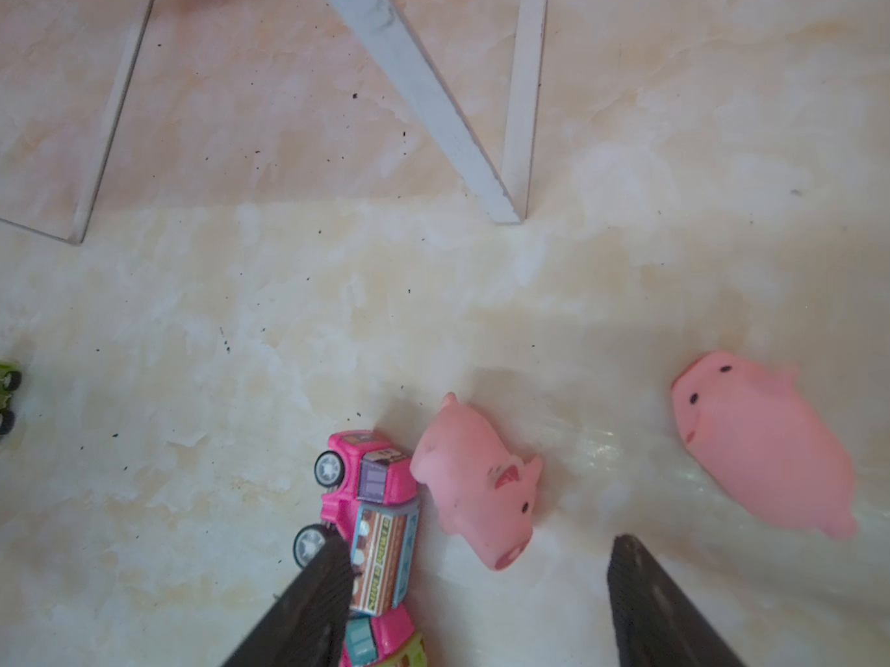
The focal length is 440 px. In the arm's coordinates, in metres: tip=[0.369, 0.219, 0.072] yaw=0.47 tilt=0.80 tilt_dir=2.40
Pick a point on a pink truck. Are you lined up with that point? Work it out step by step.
Pink truck: at (373, 500)
Where the gripper would land if lowered vertically: (517, 535)
Gap right in the image ≈ -0.050 m
Gap up in the image ≈ 0.006 m
Image right, in the arm's axes = (cos(yaw), sin(yaw)) = (cos(0.47), sin(0.47)) = (0.892, 0.453)
Image up, in the arm's axes = (-sin(yaw), cos(yaw)) = (-0.453, 0.892)
Move = gap right × image right + gap up × image up = -0.050 × (0.892, 0.453) + 0.006 × (-0.453, 0.892) = (-0.047, -0.017) m
New position = tip + move = (0.369, 0.219) + (-0.047, -0.017) = (0.322, 0.202) m
Distance to move = √((-0.047)² + (-0.017)²) = 0.050 m
Lined up (within 0.02 m)? 0.050 ≥ 0.02, so no
